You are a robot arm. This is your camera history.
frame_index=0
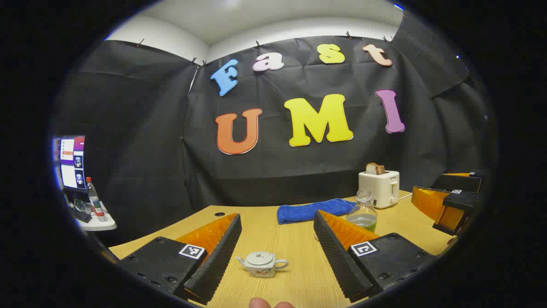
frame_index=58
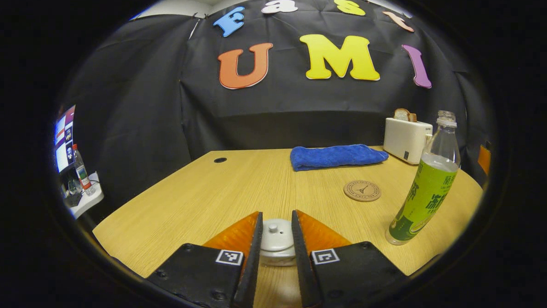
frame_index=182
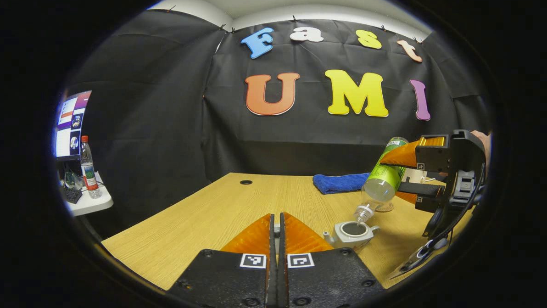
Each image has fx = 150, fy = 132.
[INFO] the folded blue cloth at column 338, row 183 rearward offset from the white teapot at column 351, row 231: 33 centimeters
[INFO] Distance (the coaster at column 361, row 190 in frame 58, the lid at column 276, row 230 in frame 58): 24 centimeters
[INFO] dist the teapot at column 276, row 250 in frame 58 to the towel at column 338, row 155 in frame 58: 40 centimeters
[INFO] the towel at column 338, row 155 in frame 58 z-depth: 43 centimeters
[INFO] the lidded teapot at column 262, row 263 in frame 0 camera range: 19 centimeters
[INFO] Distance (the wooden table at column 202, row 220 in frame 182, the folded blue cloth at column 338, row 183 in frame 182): 47 centimeters
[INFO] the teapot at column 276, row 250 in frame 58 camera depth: 10 centimeters
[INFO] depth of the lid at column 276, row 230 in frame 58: 12 centimeters
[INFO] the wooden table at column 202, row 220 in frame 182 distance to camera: 28 centimeters
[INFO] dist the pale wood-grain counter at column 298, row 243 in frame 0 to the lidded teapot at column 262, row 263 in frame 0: 19 centimeters
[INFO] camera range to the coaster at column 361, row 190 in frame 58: 26 centimeters
